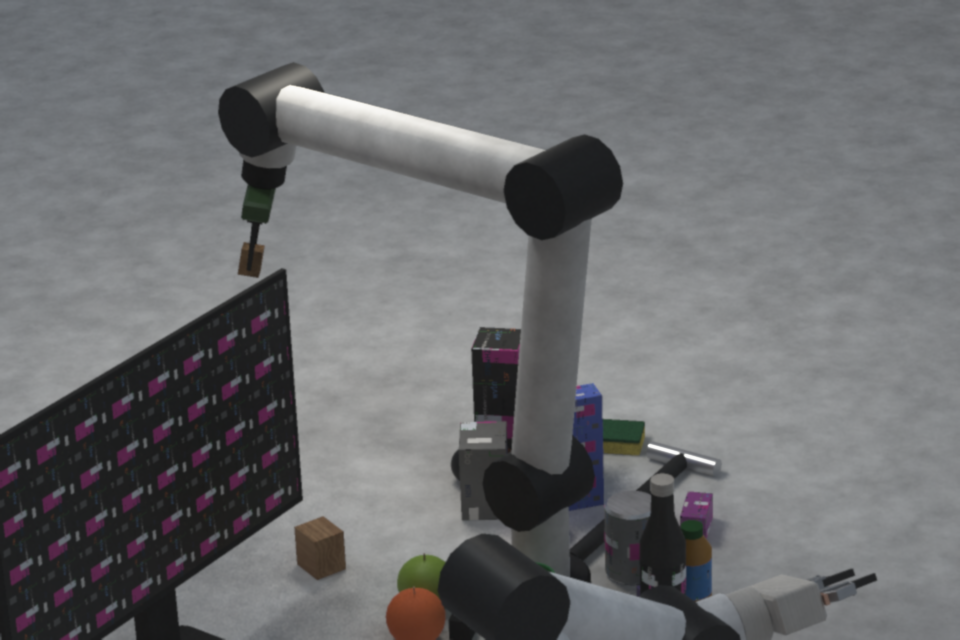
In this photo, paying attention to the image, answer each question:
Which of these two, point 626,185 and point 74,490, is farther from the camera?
point 626,185

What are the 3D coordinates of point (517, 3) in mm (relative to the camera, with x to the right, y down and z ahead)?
(78, -657, 5865)

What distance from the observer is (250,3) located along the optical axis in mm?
5920

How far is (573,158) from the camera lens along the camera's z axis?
347.2 centimetres

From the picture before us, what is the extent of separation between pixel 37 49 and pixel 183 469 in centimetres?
234.4

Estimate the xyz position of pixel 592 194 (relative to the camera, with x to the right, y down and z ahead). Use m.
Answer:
(0.138, -0.154, 3.473)

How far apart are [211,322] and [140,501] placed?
24.0 cm

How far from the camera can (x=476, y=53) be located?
18.435 feet

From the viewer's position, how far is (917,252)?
473.4 cm

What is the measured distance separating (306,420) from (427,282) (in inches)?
19.59

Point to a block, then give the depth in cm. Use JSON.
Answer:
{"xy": [320, 548], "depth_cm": 385.6}

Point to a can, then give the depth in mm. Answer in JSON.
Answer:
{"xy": [625, 534], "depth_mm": 3795}

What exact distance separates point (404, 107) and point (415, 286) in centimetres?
78.0

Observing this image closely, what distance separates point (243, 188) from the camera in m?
5.067

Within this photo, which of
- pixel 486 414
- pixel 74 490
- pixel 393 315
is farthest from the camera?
pixel 393 315

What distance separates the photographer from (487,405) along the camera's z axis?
408.2cm

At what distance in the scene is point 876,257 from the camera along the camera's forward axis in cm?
472.2

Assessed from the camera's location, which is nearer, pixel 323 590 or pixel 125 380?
pixel 125 380

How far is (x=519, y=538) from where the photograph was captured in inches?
147.58
